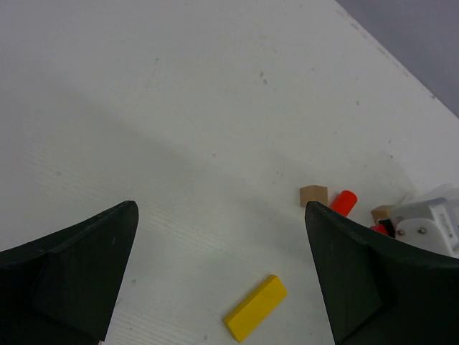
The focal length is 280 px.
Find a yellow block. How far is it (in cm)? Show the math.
Location: (241, 321)
Edge pixels: (230, 332), (280, 282)
Span in the image = sqrt((280 - 230)**2 + (332 - 282)**2) = 71 px
True span ~ 7.3 cm
Depth = focal length * true span / span in the image = 280 * 7.3 / 71 = 28.8 cm
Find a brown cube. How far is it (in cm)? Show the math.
Location: (311, 193)
Edge pixels: (300, 196), (327, 194)
Span in the image = sqrt((327 - 300)**2 + (196 - 194)**2) = 27 px
True span ~ 3.2 cm
Depth = focal length * true span / span in the image = 280 * 3.2 / 27 = 33.2 cm
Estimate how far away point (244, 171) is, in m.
0.323
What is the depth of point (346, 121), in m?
0.415
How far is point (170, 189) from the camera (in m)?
0.281
